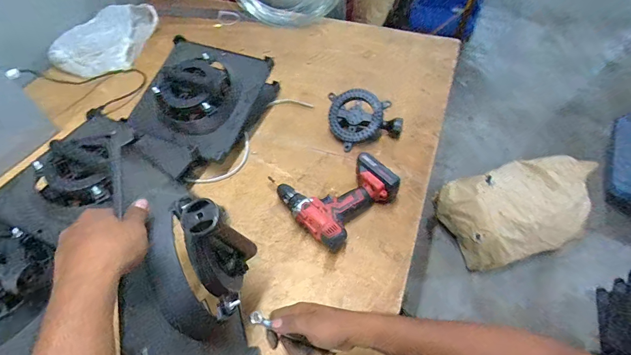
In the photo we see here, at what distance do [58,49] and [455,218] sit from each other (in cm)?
158.5

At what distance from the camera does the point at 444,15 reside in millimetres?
2012

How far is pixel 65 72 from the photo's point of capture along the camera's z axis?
1.00 m

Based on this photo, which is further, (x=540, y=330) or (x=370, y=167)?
(x=540, y=330)

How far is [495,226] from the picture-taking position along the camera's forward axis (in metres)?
1.34

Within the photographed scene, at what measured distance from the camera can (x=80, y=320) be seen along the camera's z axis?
23.0 centimetres

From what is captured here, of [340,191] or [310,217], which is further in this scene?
[340,191]

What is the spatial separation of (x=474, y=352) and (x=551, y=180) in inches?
54.19

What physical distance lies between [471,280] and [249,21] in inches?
55.78

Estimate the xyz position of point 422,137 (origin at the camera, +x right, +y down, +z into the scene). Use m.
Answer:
(0.271, -0.101, 0.812)

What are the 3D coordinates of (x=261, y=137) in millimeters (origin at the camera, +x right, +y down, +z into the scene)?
(-139, -102, 828)

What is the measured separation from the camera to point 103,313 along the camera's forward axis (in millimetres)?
246

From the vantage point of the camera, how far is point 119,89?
3.216 feet

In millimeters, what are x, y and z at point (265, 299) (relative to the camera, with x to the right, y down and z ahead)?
(-94, 228, 598)

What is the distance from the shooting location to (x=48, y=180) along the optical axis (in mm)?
611

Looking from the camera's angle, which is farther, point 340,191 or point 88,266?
point 340,191

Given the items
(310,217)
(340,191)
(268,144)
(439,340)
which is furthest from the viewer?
(268,144)

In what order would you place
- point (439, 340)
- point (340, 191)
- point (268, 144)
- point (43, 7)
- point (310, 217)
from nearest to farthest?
point (439, 340) < point (310, 217) < point (340, 191) < point (268, 144) < point (43, 7)

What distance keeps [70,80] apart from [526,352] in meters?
1.26

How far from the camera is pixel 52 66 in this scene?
3.343 ft

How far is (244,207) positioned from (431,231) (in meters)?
1.06

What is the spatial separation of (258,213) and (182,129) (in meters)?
0.27

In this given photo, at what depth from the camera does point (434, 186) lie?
1845 mm
